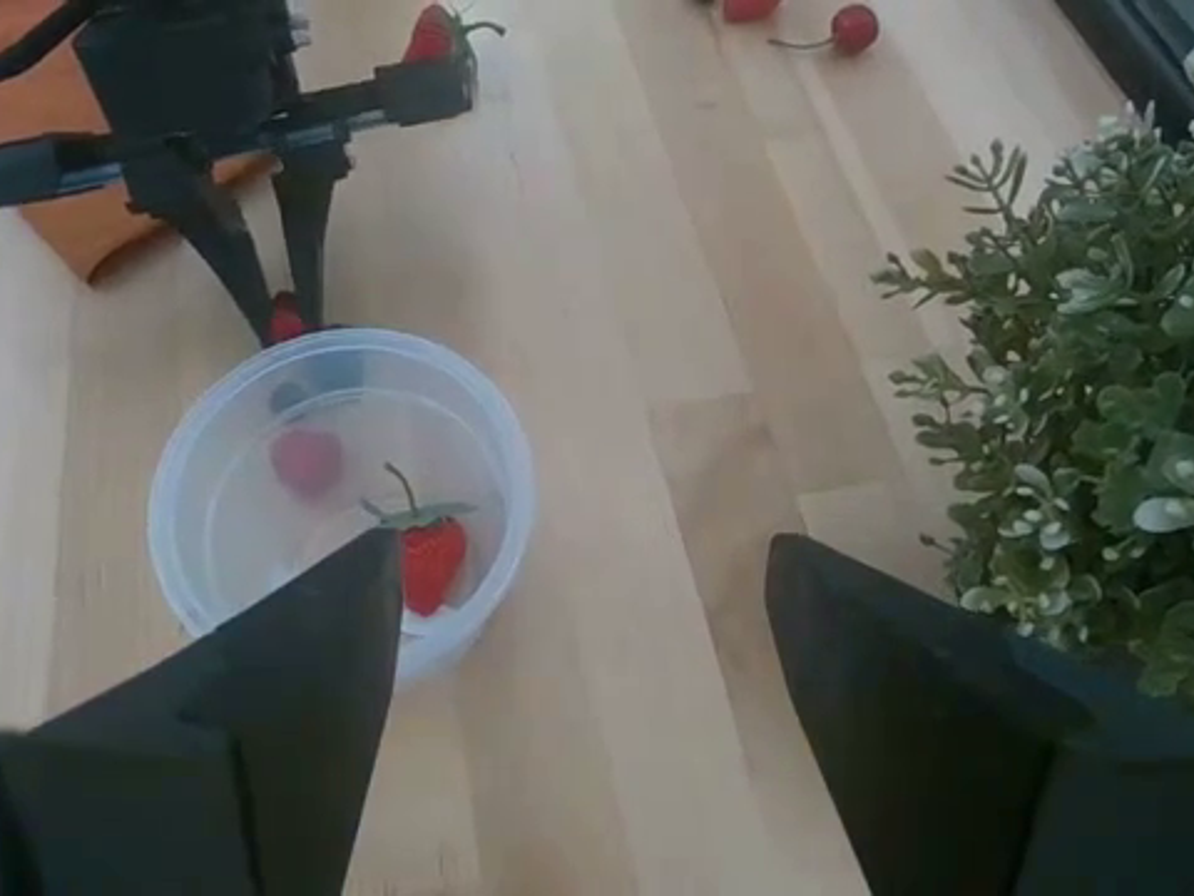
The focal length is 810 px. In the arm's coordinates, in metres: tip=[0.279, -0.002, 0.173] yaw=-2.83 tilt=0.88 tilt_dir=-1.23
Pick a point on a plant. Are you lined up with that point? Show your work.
Plant: at (1120, 424)
Going straight down, the gripper lands at: (571, 774)
Offset right in the picture ≈ 0.100 m
Offset up in the picture ≈ 0.039 m
Picture right, in the arm's axes = (cos(yaw), sin(yaw)) = (cos(-2.83), sin(-2.83)) = (-0.952, -0.307)
Picture up, in the arm's axes = (-sin(yaw), cos(yaw)) = (0.307, -0.952)
Move = offset right * picture right + offset up * picture up = 0.100 * (-0.952, -0.307) + 0.039 * (0.307, -0.952) = (-0.083, -0.068) m
New position = tip + move = (0.279, -0.002) + (-0.083, -0.068) = (0.196, -0.070) m
Distance to move = sqrt((-0.083)^2 + (-0.068)^2) = 0.107 m
Lined up (within 0.02 m)? 0.107 >= 0.02, so no
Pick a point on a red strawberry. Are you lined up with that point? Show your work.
Red strawberry: at (307, 449)
Going straight down, the gripper lands at: (571, 774)
Offset right in the picture ≈ -0.088 m
Offset up in the picture ≈ 0.097 m
Picture right, in the arm's axes = (cos(yaw), sin(yaw)) = (cos(-2.83), sin(-2.83)) = (-0.952, -0.307)
Picture up, in the arm's axes = (-sin(yaw), cos(yaw)) = (0.307, -0.952)
Move = offset right * picture right + offset up * picture up = -0.088 * (-0.952, -0.307) + 0.097 * (0.307, -0.952) = (0.114, -0.065) m
New position = tip + move = (0.279, -0.002) + (0.114, -0.065) = (0.393, -0.067) m
Distance to move = sqrt(0.114^2 + (-0.065)^2) = 0.131 m
Lined up (within 0.02 m)? 0.131 >= 0.02, so no
